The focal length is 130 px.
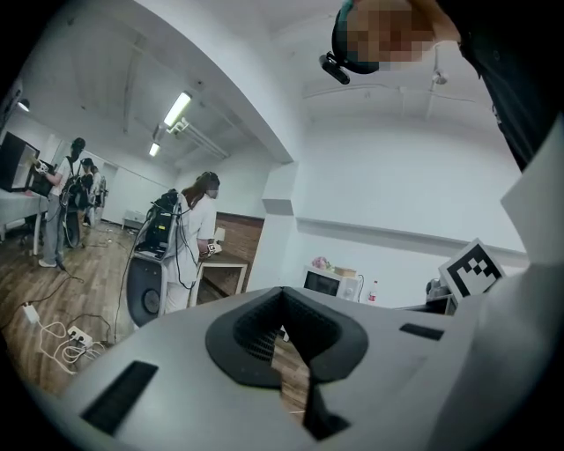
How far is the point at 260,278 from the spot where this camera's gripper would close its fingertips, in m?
1.555

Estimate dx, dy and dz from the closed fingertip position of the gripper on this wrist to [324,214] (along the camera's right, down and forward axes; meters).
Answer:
(0.455, -0.141, 1.249)

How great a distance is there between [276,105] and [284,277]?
1872 millimetres

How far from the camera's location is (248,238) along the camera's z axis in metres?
2.036

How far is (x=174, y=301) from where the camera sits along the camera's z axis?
30.53 inches

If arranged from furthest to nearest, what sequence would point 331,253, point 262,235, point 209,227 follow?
point 262,235 > point 331,253 > point 209,227

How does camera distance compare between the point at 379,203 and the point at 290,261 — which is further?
the point at 290,261

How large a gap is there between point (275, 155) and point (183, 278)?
61.47 inches

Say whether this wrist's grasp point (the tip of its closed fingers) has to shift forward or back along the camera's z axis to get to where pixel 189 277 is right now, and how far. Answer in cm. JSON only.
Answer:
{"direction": "forward", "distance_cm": 71.1}

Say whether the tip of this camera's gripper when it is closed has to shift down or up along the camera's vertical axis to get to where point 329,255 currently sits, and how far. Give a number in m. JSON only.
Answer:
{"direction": "down", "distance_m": 0.307}

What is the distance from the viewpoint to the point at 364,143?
1.316m

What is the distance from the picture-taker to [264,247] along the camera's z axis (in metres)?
1.601

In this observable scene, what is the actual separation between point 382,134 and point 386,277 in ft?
5.392

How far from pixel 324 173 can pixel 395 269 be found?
1272mm

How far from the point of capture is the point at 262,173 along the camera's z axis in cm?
212.0

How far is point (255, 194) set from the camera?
6.745 feet

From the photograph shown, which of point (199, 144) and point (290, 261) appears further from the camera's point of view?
point (199, 144)

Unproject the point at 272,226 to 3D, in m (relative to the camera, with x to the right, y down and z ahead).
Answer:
(-0.098, 0.050, 1.624)

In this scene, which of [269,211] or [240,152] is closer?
[269,211]

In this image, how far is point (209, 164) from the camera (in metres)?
3.333

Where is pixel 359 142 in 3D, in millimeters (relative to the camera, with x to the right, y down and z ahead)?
(972, -990, 1346)

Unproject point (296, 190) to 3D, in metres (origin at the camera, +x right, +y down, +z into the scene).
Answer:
(0.180, -0.366, 1.486)

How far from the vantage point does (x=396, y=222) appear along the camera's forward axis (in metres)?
0.990

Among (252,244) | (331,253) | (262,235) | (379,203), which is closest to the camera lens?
(379,203)

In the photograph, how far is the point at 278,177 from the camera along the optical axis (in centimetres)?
159.0

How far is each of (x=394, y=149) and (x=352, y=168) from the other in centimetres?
57.9

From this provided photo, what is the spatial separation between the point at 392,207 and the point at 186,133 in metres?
3.674
